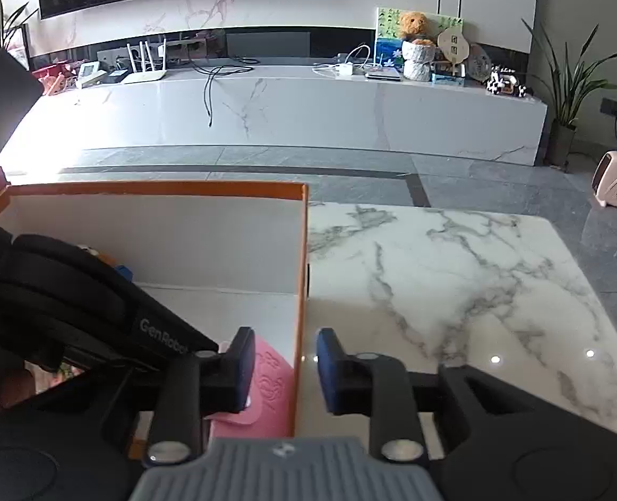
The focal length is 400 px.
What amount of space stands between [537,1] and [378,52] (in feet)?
2.87

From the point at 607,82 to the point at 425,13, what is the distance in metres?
0.87

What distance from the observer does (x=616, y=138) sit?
68.70 inches

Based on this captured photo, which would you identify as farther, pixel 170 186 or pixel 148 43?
pixel 148 43

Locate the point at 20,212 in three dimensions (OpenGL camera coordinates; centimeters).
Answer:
(-28.5, 3.7, -32.1)

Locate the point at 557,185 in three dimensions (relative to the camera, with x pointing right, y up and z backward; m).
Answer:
(1.121, 0.284, -1.522)

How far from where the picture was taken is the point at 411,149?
167.9 centimetres

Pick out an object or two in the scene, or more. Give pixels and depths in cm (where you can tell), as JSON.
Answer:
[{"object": "marble table", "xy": [453, 299], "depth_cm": 38.2}, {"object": "box wall", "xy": [302, 257]}, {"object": "holder", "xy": [270, 389]}]

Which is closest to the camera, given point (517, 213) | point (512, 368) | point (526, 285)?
point (512, 368)

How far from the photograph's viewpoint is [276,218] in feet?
1.09

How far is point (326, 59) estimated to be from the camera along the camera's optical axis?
1.75 meters

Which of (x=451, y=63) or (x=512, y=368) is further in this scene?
(x=451, y=63)

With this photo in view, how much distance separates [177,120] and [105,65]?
24.17 inches

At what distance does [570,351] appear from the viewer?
1.053 feet

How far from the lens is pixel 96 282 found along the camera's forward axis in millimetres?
98

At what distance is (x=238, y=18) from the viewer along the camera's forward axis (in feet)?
5.27

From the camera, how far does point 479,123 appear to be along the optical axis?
62.09 inches

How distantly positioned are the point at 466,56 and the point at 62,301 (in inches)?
74.01
